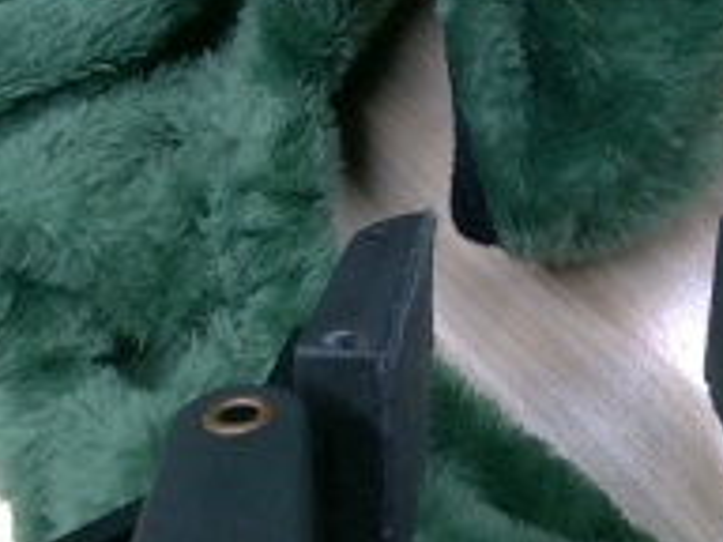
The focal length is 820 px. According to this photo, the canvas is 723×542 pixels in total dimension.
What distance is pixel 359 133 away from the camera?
0.15 meters

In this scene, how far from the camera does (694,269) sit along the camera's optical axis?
0.12 m

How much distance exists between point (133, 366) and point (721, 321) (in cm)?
8.7

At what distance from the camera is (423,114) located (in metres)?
0.15

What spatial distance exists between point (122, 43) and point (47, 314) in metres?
0.04

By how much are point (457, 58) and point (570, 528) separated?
2.70 inches

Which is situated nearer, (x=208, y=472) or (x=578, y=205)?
(x=208, y=472)

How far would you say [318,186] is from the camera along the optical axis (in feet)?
0.42

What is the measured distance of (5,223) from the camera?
0.415 feet

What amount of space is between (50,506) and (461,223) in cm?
6.8

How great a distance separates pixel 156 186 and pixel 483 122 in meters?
0.05

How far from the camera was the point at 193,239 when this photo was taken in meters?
0.13

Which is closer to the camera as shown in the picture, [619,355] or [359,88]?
[619,355]

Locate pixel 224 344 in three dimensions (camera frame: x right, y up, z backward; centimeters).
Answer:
(-2.0, -1.1, -12.8)

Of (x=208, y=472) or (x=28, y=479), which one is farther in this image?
(x=28, y=479)

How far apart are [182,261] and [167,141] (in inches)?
0.78

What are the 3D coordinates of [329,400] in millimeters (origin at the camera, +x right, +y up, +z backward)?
(-2, -10, -69)

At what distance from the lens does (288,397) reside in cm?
6.9

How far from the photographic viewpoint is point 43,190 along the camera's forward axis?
127 mm

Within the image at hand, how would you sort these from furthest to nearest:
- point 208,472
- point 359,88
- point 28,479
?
1. point 359,88
2. point 28,479
3. point 208,472

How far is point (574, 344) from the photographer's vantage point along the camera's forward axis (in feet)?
0.41

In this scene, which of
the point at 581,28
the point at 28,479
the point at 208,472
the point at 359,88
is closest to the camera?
the point at 208,472

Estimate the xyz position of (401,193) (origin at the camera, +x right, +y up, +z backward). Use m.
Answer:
(0.007, 0.014, -0.144)
